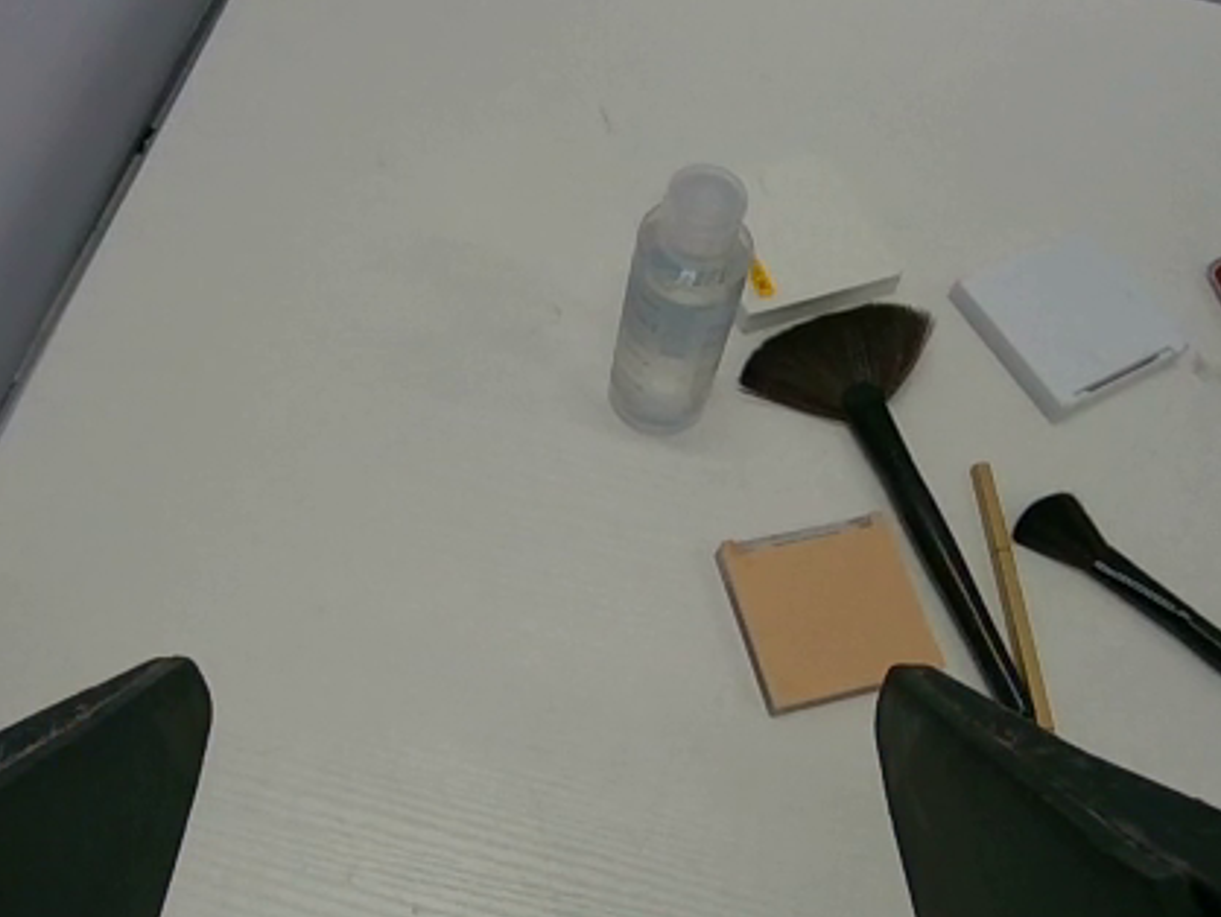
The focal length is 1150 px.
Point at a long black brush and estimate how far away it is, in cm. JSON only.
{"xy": [839, 366], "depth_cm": 46.7}
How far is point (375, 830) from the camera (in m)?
0.379
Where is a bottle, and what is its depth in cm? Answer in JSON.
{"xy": [690, 270], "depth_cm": 37.2}
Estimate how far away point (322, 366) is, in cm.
45.8
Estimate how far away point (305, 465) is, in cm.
43.7
